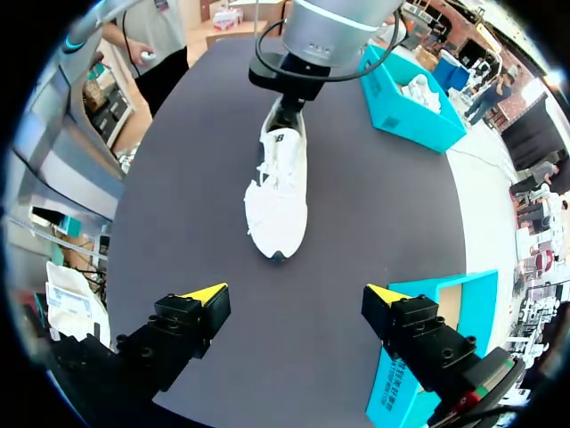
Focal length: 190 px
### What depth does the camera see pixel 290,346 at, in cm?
28.9

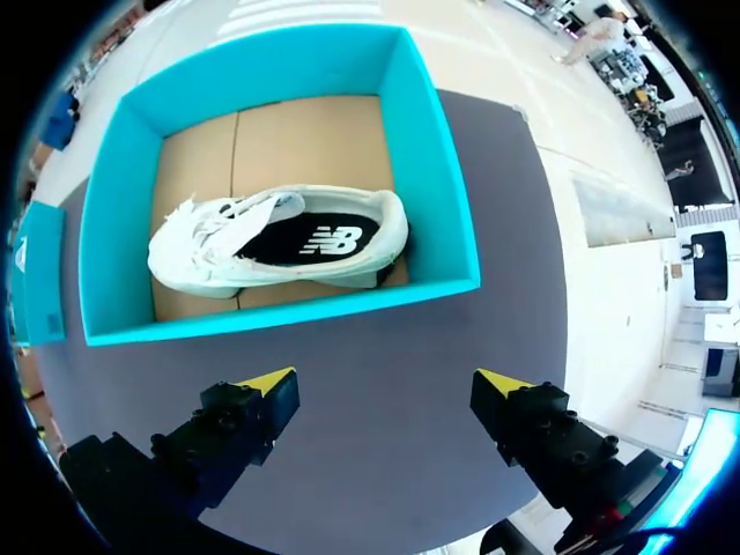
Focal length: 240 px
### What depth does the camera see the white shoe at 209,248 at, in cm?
14.5

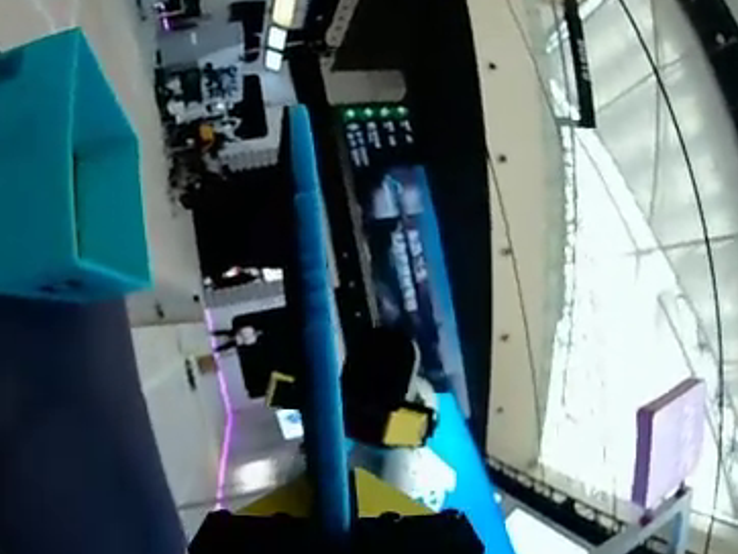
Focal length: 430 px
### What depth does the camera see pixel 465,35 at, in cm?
572.4

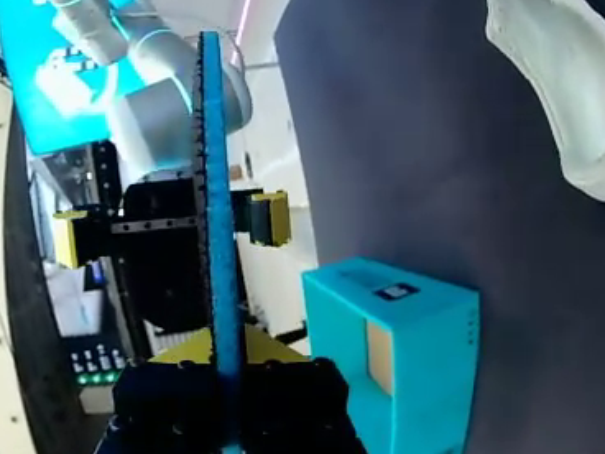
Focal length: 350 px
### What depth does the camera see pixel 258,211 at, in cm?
17.0

